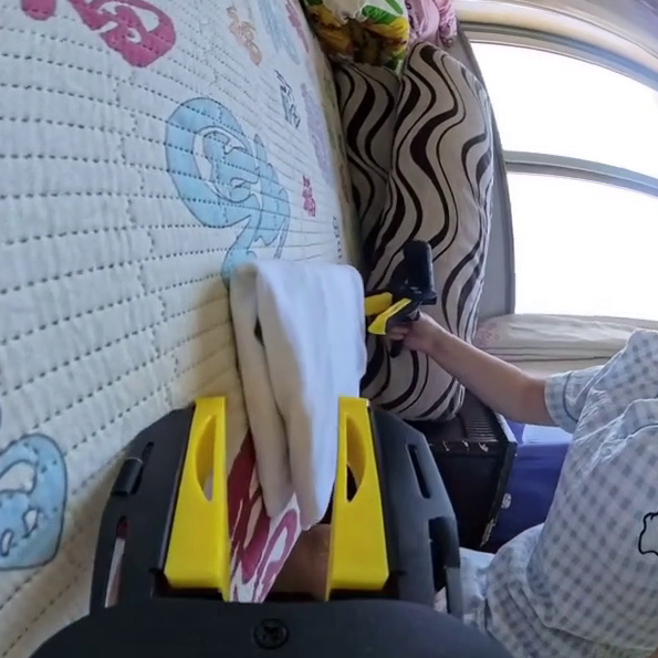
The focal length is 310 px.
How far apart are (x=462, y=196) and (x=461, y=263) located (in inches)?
5.87

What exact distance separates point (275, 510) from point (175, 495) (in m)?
0.133

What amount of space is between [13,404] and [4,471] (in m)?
0.018

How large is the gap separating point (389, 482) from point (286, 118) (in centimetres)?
32.0

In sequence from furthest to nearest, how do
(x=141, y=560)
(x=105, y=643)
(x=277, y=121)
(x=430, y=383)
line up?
(x=430, y=383) > (x=277, y=121) > (x=141, y=560) > (x=105, y=643)

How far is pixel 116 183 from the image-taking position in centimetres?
8.9

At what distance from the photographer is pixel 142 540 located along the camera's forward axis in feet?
0.176

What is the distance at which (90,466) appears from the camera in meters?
0.073

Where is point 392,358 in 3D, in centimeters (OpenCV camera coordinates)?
(12.6, 5.7, 61.7)

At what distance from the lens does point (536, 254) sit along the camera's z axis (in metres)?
1.184

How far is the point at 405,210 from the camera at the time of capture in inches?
24.85

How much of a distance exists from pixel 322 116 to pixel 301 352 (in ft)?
1.644

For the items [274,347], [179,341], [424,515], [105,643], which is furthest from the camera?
[274,347]

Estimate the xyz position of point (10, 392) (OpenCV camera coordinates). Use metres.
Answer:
(-0.081, 0.012, 0.051)

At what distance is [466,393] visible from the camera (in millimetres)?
847

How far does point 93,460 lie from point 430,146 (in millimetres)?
756

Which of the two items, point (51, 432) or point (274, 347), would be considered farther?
point (274, 347)

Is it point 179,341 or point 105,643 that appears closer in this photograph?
point 105,643

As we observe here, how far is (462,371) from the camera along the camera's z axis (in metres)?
0.547

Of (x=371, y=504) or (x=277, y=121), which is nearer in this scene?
(x=371, y=504)

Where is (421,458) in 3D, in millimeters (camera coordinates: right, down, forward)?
(30, 39, 89)

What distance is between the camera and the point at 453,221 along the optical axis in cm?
63.0

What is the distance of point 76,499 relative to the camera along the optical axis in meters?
0.065
